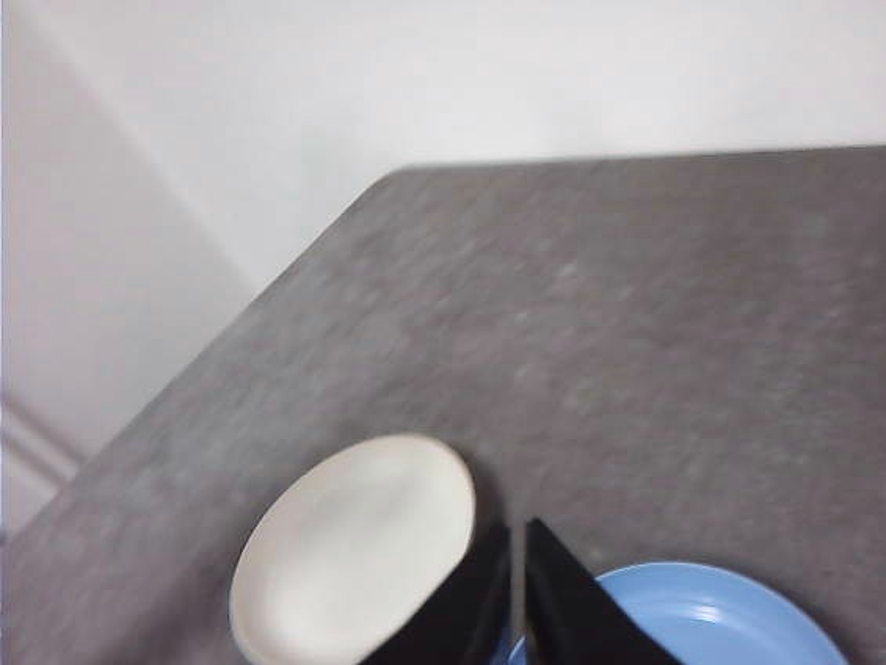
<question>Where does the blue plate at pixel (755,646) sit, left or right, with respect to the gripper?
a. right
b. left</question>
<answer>a</answer>
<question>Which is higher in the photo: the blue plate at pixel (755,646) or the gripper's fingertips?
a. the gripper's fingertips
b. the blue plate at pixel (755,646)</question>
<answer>a</answer>
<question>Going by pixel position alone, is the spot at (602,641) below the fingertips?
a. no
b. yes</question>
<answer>b</answer>
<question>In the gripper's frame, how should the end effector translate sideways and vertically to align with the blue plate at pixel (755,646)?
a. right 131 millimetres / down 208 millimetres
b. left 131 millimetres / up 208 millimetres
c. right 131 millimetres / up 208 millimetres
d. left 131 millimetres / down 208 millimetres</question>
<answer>a</answer>
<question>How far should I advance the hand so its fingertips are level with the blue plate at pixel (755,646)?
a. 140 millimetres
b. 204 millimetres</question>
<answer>b</answer>
